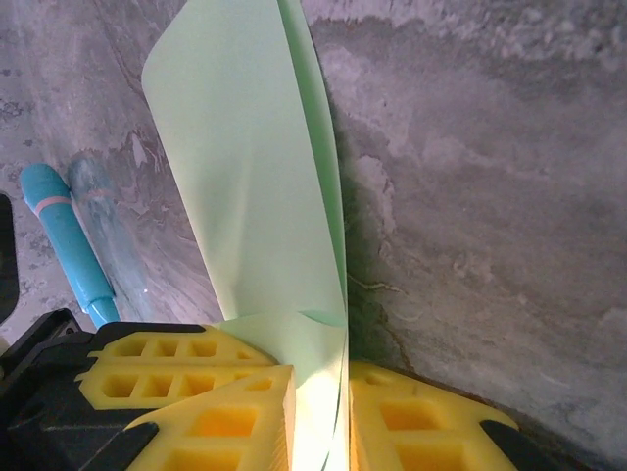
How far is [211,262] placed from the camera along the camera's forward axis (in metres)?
0.155

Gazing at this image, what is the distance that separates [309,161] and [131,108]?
0.476 feet

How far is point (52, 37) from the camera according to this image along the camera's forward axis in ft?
1.007

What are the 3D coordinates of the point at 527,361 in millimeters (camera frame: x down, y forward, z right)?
(21, 65, 36)

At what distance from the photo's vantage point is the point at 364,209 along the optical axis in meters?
0.086

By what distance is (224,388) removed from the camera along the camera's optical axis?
0.077 meters

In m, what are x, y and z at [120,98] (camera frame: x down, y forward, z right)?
(-0.075, 0.208, -0.107)

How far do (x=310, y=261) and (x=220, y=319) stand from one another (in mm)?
87

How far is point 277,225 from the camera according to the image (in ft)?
0.365

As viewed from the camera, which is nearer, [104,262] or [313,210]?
[313,210]

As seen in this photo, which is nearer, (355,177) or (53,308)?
(355,177)

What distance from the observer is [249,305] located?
5.42 inches

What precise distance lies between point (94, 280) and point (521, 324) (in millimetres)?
419

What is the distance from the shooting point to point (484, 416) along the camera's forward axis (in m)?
0.065

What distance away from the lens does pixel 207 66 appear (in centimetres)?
11.9

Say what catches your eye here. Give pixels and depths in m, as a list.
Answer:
- cyan-blue stick [64,236]: 0.410 m

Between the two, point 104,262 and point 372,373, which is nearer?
point 372,373

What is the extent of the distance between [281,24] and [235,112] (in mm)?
31
